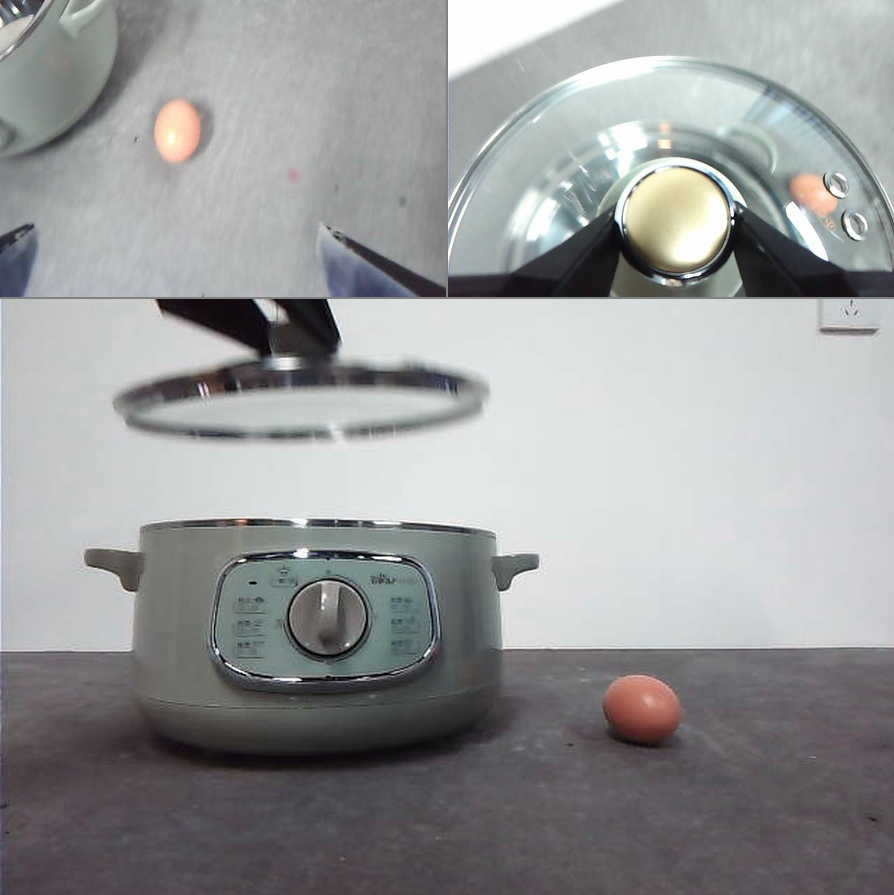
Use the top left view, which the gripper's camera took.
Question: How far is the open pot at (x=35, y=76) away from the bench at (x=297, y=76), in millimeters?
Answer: 239

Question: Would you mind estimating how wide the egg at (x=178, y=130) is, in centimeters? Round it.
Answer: 4

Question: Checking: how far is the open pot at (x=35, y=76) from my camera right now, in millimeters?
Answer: 332

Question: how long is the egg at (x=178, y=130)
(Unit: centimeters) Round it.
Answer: 6

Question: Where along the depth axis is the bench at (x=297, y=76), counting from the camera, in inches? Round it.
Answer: 16

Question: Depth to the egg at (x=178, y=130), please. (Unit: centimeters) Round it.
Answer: 36

